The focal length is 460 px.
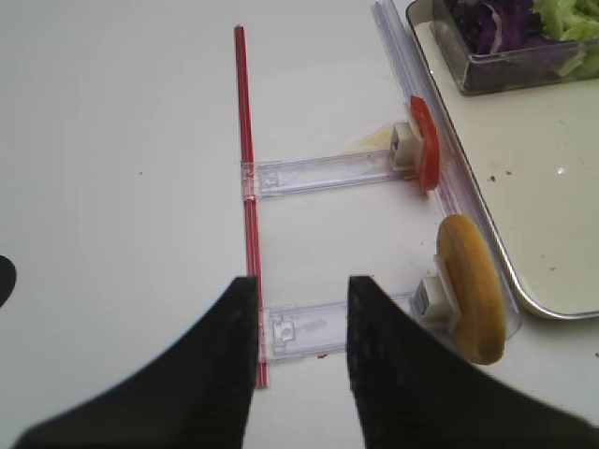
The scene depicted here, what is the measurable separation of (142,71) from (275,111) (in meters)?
0.158

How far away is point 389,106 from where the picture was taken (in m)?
0.444

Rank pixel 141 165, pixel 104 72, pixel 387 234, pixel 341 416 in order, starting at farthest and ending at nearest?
pixel 104 72, pixel 141 165, pixel 387 234, pixel 341 416

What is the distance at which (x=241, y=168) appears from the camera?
0.409 metres

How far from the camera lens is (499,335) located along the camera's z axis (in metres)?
0.242

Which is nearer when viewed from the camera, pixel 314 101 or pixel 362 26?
pixel 314 101

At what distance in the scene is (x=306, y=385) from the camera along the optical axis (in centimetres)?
30.3

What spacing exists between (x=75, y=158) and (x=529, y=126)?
414 mm

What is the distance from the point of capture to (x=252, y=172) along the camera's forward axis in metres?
0.406

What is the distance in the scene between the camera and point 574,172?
1.240 ft

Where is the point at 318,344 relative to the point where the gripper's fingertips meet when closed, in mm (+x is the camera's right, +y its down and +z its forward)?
(12, 70, 197)

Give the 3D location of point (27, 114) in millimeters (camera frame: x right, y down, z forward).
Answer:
(-277, -90, 469)

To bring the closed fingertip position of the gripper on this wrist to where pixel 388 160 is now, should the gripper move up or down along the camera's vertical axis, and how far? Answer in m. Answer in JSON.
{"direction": "up", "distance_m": 0.065}

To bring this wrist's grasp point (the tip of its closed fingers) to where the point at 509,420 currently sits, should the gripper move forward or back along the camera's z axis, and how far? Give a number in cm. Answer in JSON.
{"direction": "back", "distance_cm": 6.3}

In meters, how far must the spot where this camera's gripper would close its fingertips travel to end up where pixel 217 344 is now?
0.042

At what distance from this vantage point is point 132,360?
0.322 metres

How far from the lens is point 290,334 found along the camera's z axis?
32.3 centimetres

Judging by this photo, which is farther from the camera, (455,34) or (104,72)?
(104,72)

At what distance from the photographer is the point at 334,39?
1.648 ft

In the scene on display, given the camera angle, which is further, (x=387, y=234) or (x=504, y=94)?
(x=504, y=94)

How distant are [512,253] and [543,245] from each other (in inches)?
0.96

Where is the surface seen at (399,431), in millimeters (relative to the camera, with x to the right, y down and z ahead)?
(15, 35, 71)

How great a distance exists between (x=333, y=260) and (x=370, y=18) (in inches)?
12.08

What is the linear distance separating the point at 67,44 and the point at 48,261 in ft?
0.914

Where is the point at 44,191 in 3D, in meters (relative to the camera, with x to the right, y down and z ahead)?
(-0.230, -0.011, 0.415)

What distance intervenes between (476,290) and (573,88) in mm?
288

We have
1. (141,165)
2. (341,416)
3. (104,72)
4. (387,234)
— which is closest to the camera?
(341,416)
